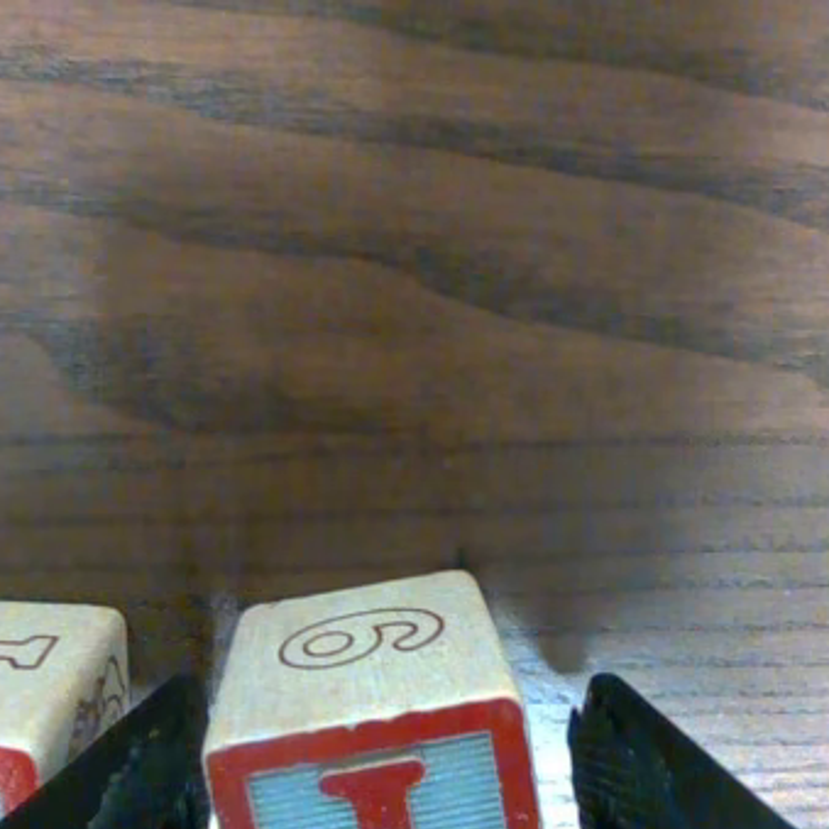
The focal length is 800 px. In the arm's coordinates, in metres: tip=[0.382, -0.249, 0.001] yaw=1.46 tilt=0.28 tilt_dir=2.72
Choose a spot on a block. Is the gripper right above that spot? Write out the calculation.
Block: at (368, 766)
Spot straight below the gripper: (378, 722)
Offset right in the picture ~ -0.002 m
Offset up in the picture ~ 0.010 m (measured parallel to the ground, though from here the point appears below the landing spot)
Picture right, in the arm's axes = (cos(yaw), sin(yaw)) = (cos(1.46), sin(1.46)) = (0.111, 0.994)
Picture up, in the arm's axes = (-sin(yaw), cos(yaw)) = (-0.994, 0.111)
Move = offset right * picture right + offset up * picture up = -0.002 * (0.111, 0.994) + 0.010 * (-0.994, 0.111) = (-0.010, -0.001) m
New position = tip + move = (0.382, -0.249) + (-0.010, -0.001) = (0.372, -0.250) m
Length of the move = sqrt((-0.010)**2 + (-0.001)**2) = 0.010 m
Lined up (within 0.02 m)? 0.010 < 0.02, so yes
